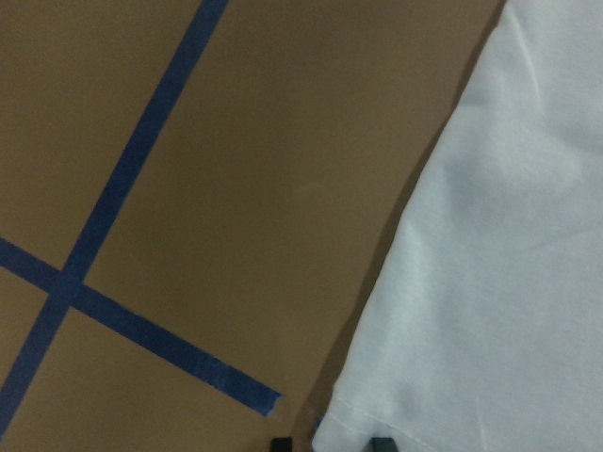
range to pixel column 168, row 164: 172 mm
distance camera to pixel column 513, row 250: 157 mm
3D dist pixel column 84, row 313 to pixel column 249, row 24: 130 mm
